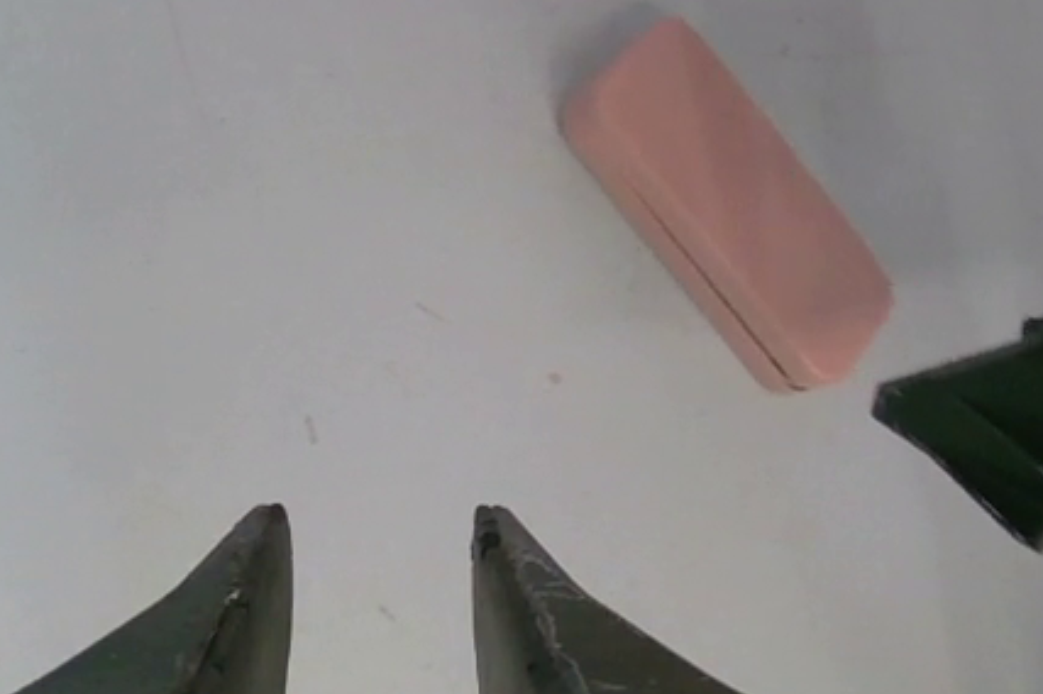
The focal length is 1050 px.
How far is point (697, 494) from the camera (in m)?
0.44
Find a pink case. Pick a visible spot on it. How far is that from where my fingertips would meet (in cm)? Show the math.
Where the fingertips would meet: at (380, 533), depth: about 14.9 cm
Pink case: at (677, 140), depth: about 42.5 cm
Ahead = object depth - fingertip depth = 42.5 - 14.9 = 27.6 cm
Right of the fingertips: about 11.8 cm
Down from the fingertips: about -12.6 cm
Straight-line distance = sqrt(ahead^2 + right^2 + down^2) = sqrt(27.6^2 + 11.8^2 + (-12.6)^2) = 32.6 cm
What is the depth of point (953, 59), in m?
0.55
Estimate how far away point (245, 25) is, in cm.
38.8
